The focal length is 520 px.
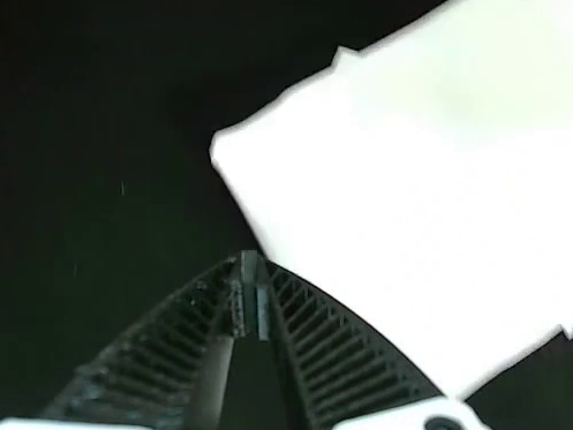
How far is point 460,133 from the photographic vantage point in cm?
23.9

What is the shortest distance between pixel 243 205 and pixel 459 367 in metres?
0.130

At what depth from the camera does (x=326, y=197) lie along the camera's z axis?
24.2 cm

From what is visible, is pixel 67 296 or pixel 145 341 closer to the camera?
pixel 145 341

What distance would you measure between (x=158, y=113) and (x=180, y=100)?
1.1cm

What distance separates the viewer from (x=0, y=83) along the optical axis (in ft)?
0.781

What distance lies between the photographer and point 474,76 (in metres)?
0.234

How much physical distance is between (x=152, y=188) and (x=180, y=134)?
2.8 centimetres

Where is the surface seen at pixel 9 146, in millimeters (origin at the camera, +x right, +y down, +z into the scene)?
(-125, -31, 241)

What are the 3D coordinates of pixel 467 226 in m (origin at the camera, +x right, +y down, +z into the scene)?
(0.085, 0.005, 0.245)

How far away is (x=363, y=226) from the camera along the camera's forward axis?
0.245 metres

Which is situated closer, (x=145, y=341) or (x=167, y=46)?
(x=145, y=341)

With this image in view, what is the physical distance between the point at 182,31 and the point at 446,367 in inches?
7.83

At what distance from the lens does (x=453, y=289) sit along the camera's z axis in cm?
24.9

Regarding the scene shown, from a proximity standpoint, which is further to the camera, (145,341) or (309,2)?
(309,2)

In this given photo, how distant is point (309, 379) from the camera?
3.67 inches

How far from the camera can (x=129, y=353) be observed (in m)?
0.095
